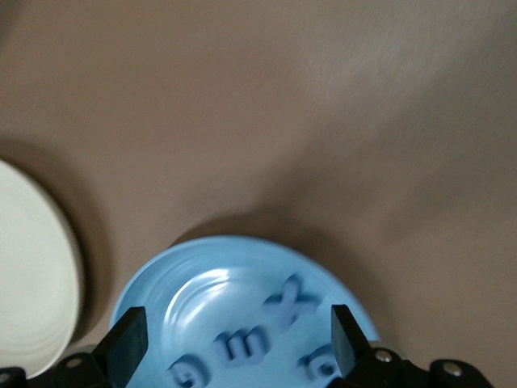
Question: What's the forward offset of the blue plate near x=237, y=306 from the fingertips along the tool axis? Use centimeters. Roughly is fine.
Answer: Estimated 6 centimeters.

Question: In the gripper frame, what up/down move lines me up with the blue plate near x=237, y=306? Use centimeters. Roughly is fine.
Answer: It's 3 centimeters down.

